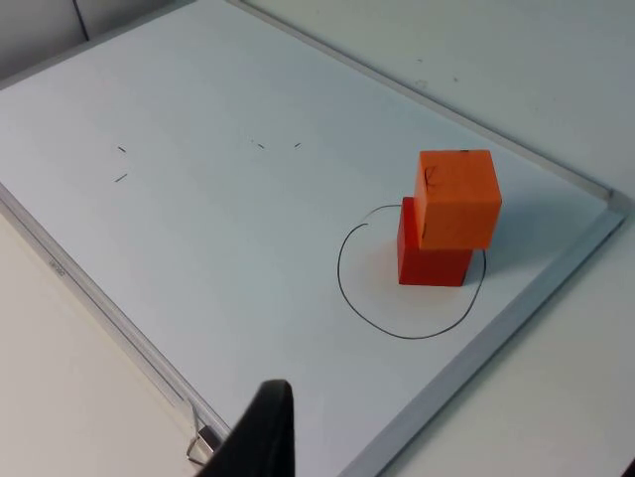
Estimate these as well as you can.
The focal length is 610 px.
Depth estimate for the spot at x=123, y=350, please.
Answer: About 45.6 centimeters.
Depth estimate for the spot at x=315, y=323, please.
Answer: About 46.2 centimeters.
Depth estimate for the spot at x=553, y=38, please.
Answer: About 71.5 centimeters.
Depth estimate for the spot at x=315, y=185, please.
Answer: About 56.1 centimeters.
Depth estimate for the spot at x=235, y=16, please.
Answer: About 76.7 centimeters.
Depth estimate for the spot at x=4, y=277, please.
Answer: About 50.9 centimeters.
